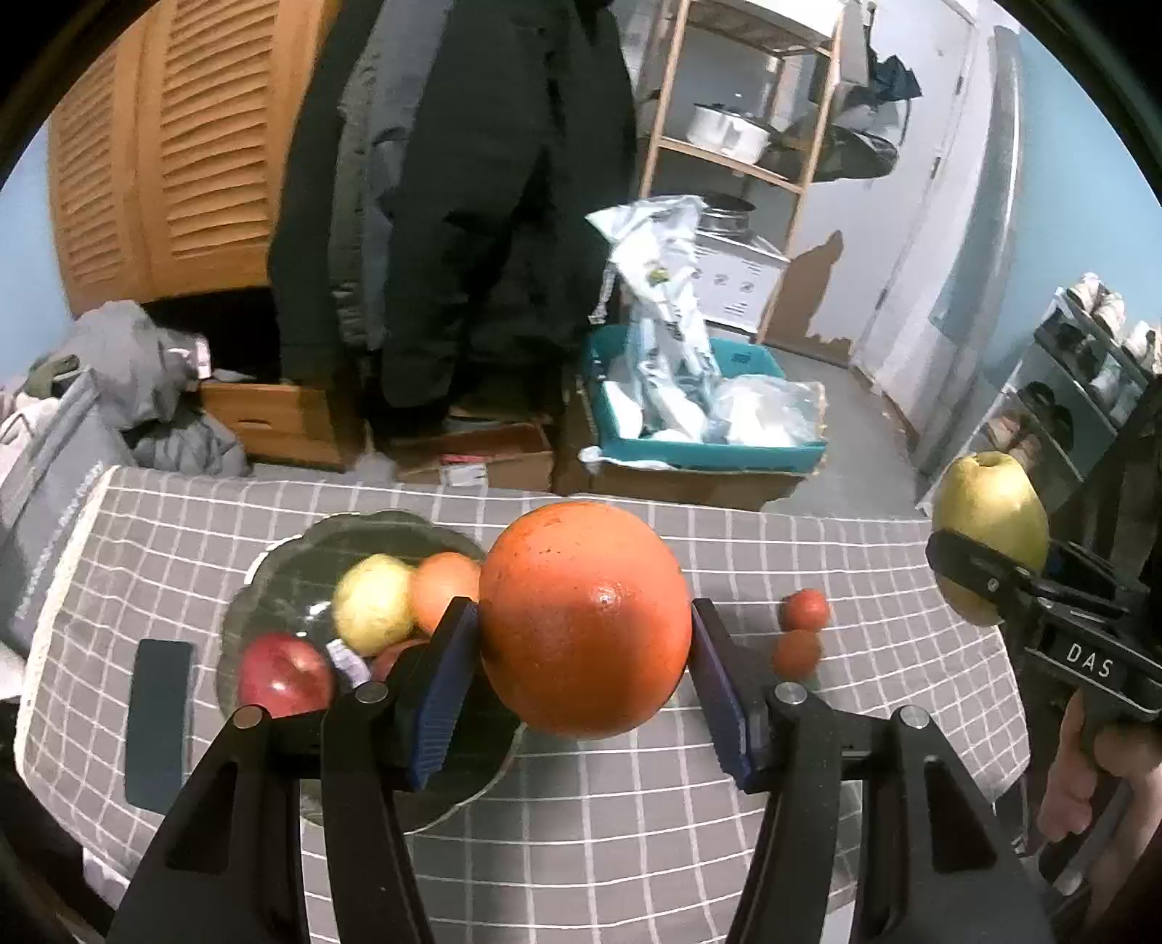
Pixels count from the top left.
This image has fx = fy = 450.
Input: If a background remover erased everything farther away than the nearer of the yellow fruit at (369, 604) and the large orange at (582, 595), would the yellow fruit at (369, 604) be erased? Format: JSON
Output: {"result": "yes"}
Input: To set a cup at the far left of the pair in the image, next to which object should it go, the large orange at (582, 595) or the yellow fruit at (369, 604)? Format: JSON
Output: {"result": "the yellow fruit"}
Input: After trading the spots of the large orange at (582, 595) and the yellow fruit at (369, 604), which way would the yellow fruit at (369, 604) have moved in the picture, left or right? Format: JSON
Output: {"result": "right"}
